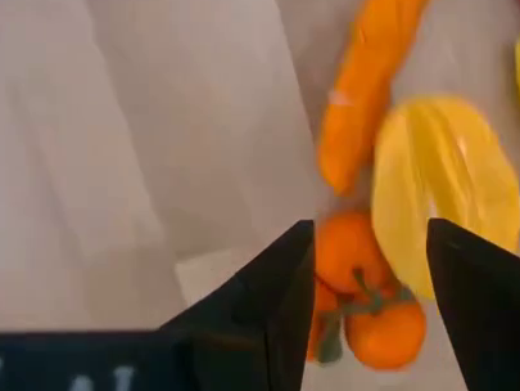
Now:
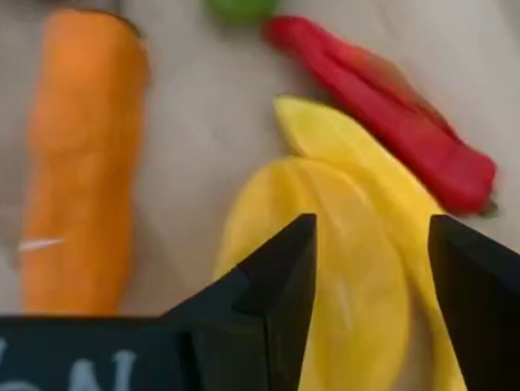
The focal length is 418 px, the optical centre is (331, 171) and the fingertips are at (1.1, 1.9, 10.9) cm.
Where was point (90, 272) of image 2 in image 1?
[361, 130]
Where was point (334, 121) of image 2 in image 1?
out of view
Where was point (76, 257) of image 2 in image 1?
[357, 118]
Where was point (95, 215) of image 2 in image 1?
[375, 93]
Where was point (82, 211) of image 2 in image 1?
[368, 88]
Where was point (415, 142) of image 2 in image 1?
out of view
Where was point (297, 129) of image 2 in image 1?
out of view
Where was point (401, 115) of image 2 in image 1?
out of view
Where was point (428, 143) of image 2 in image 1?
out of view
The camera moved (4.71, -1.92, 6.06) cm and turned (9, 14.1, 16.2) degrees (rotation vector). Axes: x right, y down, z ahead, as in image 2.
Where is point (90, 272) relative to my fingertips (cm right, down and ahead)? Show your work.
In image 1: (361, 130)
Lens distortion: small
Without the rotation = (361, 130) rotated by (-9, -14.1, -16.2) degrees = (255, 203)
Shift in x = 255 − 90 = 165 px
Pixels from centre = 255 − 331 = -76 px
Depth = (focal length × move right − pixels from centre × move ahead) / shift = (418 × 4.71 − (-76) × 6.06) / 165 = (1968.78 − (-460.56)) / 165 = 2429.34 / 165 = 14.7 cm
Right of the camera = (x − centre x) × depth / focal length = (90 − 331) × 14.7 / 418 = -8.5 cm
Down from the camera = (y − centre y) × depth / focal length = (272 − 171) × 14.7 / 418 = 3.6 cm
Offset = (right, down, depth) − fingertips = (-8.5, 3.6, 14.7) − (1.1, 1.9, 10.9) = (-9.6, 1.7, 3.8) cm
If I closed now, would that point be between the fingertips? no
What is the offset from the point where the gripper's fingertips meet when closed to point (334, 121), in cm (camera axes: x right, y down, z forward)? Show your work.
In image 1: out of view, so can't triangulate
Depth by eye ≈ 17.6 cm
Right of the camera = (x − centre x) × depth / focal length = (334 − 331) × 17.6 / 418 = 0.1 cm
Down from the camera = (y − centre y) × depth / focal length = (121 − 171) × 17.6 / 418 = -2.1 cm
Offset = (right, down, depth) − fingertips = (0.1, -2.1, 17.6) − (1.1, 1.9, 10.9) = (-1.0, -4.0, 6.7) cm
If I closed now, would that point be between the fingertips? no
